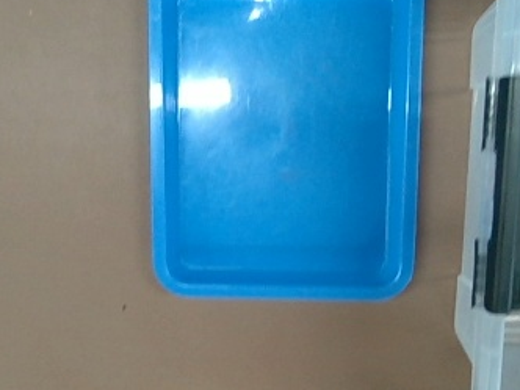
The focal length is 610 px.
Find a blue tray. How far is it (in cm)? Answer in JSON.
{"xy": [288, 58], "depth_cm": 61.3}
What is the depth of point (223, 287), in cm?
63.4
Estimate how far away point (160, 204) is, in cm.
62.6
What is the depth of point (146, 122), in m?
0.634
